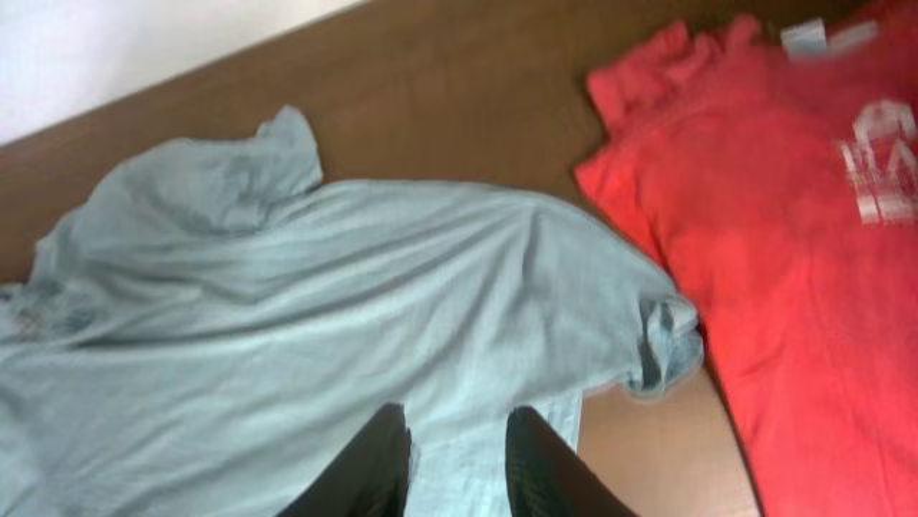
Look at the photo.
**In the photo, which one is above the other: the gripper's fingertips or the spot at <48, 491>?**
The gripper's fingertips

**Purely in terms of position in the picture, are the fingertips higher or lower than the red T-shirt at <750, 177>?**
Lower

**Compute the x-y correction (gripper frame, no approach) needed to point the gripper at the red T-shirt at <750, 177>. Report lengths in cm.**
25.1 centimetres to the right, then 3.1 centimetres down

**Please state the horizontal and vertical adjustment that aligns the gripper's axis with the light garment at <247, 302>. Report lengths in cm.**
20.4 centimetres to the left, then 15.6 centimetres down

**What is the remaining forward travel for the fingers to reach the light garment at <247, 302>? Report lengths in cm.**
Roughly 31.9 centimetres

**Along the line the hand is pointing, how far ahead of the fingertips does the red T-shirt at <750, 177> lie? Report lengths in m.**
Roughly 0.317 metres

